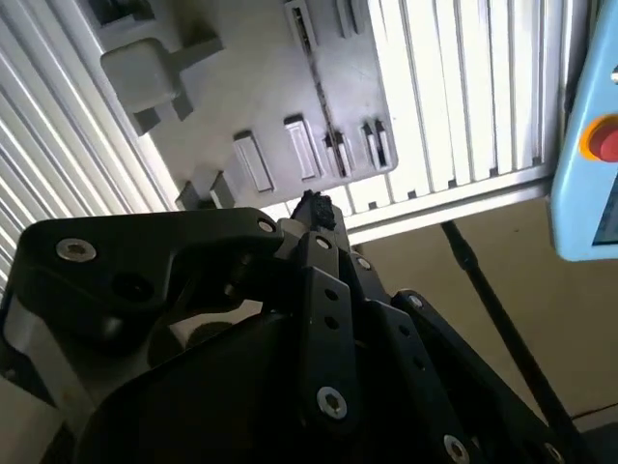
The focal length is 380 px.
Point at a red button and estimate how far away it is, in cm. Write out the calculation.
Position in the image: (603, 140)
Edges: (603, 123), (603, 160)
Size in the image = 160 - 123 = 37 px
Real size ≈ 2.9 cm
Distance = focal length * real size / size in the image = 380 * 2.9 / 37 = 29.8 cm
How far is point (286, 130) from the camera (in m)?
0.335
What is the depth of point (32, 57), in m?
0.311
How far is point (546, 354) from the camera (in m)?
1.559
